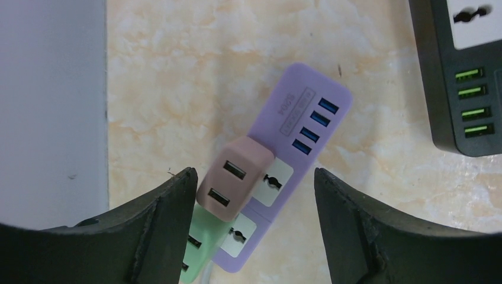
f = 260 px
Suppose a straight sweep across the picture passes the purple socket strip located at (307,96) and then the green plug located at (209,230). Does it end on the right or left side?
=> left
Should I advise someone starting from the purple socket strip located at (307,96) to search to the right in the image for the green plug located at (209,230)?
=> no
